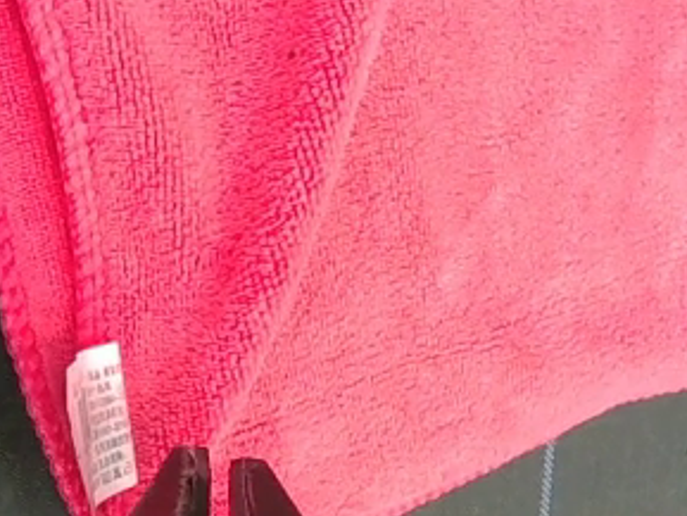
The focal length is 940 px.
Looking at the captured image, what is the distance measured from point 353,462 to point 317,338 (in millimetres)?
29

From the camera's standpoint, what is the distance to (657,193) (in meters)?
0.227

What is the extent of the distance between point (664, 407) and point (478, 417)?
0.076m

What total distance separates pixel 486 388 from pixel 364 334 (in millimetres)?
36

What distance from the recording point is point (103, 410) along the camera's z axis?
0.151 metres

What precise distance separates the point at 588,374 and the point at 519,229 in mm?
42

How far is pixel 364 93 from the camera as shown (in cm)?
17.7

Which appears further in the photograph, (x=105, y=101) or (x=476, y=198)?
(x=476, y=198)

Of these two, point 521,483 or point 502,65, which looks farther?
point 521,483

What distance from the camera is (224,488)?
162mm

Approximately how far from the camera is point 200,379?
6.31 inches

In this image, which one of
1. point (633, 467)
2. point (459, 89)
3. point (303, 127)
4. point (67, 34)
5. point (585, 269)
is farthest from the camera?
point (633, 467)

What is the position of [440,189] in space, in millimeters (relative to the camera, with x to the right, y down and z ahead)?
(19, -13, 192)

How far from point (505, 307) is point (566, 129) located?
40 millimetres

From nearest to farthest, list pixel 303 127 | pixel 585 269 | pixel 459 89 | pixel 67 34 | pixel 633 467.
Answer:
pixel 67 34, pixel 303 127, pixel 459 89, pixel 585 269, pixel 633 467

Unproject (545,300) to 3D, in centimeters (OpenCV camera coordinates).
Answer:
(4.4, 1.0, 21.4)

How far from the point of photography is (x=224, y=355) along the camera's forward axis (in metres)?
0.161

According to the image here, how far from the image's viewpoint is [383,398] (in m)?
0.190

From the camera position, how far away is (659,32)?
218 millimetres

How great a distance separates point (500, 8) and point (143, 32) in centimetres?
7.6

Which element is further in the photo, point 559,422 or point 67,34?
point 559,422

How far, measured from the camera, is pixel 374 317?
18.6 centimetres

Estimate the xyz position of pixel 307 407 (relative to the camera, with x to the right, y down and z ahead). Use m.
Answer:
(-0.007, 0.029, 0.180)
